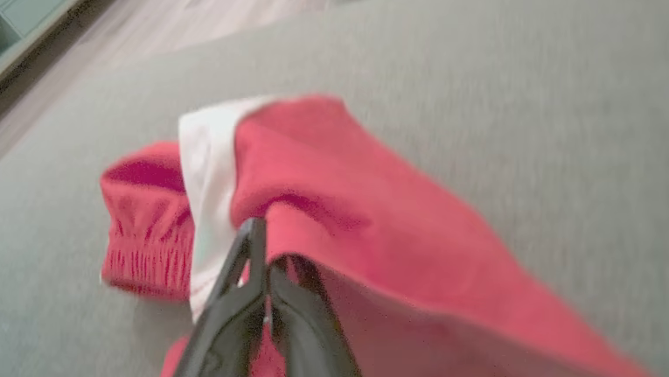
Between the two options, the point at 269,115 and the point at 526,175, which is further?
the point at 526,175

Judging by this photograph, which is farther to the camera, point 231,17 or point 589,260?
point 231,17

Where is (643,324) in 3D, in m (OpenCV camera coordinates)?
(0.094, 0.042, 0.145)

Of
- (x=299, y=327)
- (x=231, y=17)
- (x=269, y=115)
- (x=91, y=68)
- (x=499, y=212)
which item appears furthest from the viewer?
(x=91, y=68)

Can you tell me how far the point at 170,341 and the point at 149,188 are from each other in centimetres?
8.1

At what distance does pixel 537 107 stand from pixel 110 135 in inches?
12.95

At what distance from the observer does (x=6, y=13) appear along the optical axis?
171.4cm

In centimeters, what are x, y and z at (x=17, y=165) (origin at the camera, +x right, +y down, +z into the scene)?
(-33.9, -2.5, 41.7)

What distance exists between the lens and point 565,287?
0.520ft

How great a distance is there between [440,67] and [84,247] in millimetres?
251

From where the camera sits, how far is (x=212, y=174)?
4.87 inches

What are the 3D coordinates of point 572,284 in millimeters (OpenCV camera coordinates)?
(79, 33, 158)

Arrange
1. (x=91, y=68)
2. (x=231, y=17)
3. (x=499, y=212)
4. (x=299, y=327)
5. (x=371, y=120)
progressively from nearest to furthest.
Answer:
1. (x=299, y=327)
2. (x=499, y=212)
3. (x=371, y=120)
4. (x=231, y=17)
5. (x=91, y=68)

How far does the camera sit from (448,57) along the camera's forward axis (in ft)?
0.857

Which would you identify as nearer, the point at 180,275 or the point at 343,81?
the point at 180,275

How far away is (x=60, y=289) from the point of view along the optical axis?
25.1cm

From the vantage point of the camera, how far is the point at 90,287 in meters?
0.242

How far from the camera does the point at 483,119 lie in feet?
0.715

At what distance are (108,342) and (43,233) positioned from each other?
147 millimetres

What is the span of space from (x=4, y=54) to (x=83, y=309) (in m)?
2.130

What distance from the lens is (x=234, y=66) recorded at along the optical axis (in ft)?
1.192

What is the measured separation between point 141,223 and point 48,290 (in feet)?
0.501

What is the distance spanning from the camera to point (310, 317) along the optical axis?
0.077 meters
